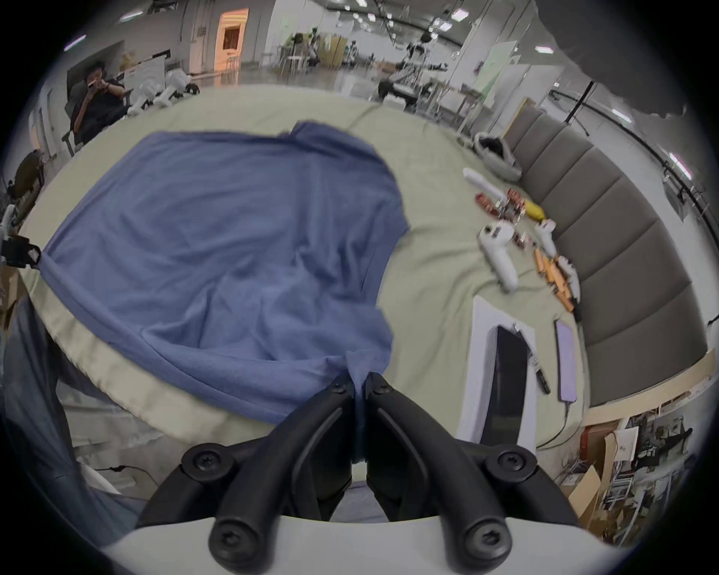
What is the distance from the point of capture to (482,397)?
0.630ft

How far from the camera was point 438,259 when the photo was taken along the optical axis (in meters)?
0.28

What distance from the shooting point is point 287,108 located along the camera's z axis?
1.456ft

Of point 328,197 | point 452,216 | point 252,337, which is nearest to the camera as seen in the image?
point 252,337

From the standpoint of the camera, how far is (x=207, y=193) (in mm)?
229

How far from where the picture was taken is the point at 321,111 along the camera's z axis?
1.558 ft

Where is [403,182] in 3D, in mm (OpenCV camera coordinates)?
(80, -194, 356)

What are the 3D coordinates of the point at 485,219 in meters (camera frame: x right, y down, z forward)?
(0.263, -0.142, 0.381)

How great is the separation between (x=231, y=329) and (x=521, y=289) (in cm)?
42.8

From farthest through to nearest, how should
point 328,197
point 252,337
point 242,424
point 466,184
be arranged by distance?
point 466,184
point 328,197
point 252,337
point 242,424

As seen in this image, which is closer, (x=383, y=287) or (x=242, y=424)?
(x=242, y=424)

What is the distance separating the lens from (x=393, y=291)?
23.4cm

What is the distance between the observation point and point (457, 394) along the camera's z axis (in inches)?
7.48

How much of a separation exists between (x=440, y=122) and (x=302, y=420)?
4284 mm

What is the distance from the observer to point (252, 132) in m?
0.34

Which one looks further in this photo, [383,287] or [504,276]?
[504,276]

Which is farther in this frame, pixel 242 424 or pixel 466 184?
pixel 466 184

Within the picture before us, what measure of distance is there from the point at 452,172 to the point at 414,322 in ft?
1.43

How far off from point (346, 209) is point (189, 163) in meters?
0.30

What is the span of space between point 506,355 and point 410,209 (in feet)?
0.83

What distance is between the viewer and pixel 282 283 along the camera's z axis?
0.20m

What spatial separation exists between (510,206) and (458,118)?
469.8 centimetres

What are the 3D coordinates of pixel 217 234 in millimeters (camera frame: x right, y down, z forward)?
(-164, -62, 207)
